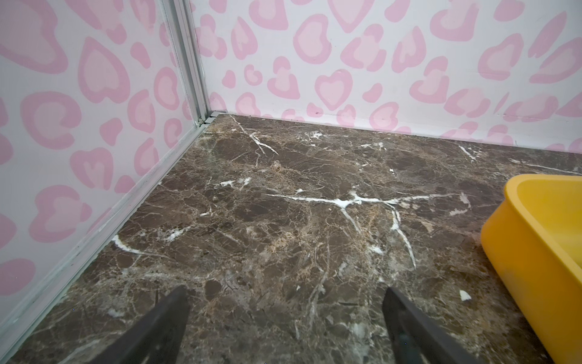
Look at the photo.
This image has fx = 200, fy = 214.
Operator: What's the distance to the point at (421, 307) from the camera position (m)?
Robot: Around 0.185 meters.
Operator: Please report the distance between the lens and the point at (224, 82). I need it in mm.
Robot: Around 444 millimeters.
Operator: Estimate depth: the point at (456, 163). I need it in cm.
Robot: Around 33.8 centimeters.
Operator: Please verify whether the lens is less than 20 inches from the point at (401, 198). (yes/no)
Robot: Yes.
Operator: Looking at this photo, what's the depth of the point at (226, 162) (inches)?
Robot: Around 12.8 inches.
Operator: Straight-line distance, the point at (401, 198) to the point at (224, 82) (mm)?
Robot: Around 402 millimeters.
